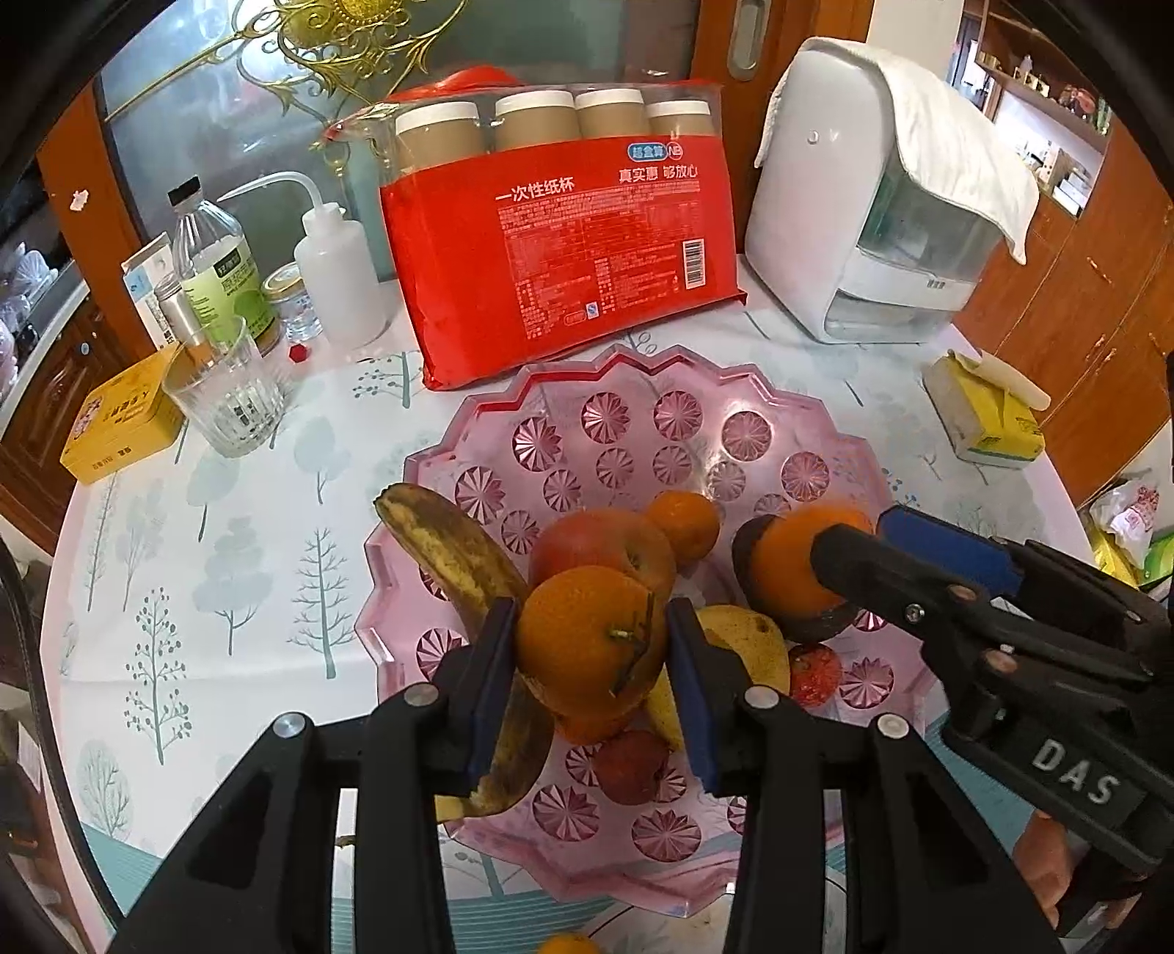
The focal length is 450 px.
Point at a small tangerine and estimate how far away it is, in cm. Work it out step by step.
Location: (686, 521)
Edge pixels: (669, 491), (709, 554)
Span in the image = √((709 - 669)² + (554 - 491)²) = 75 px
Real span ≈ 4.1 cm
Distance from the camera = focal length × real span / span in the image = 450 × 4.1 / 75 = 24.6 cm
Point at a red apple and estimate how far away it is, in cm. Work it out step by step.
Location: (587, 535)
Edge pixels: (535, 543), (674, 555)
Span in the image = √((674 - 535)² + (555 - 543)²) = 140 px
Real span ≈ 6.5 cm
Distance from the camera = focal length × real span / span in the image = 450 × 6.5 / 140 = 20.9 cm
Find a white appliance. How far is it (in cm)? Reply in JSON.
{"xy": [872, 205], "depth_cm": 23.5}
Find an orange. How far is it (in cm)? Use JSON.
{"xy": [587, 646], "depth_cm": 9.5}
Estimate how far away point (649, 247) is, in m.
0.295
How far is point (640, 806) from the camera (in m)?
0.159
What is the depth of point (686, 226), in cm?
29.9
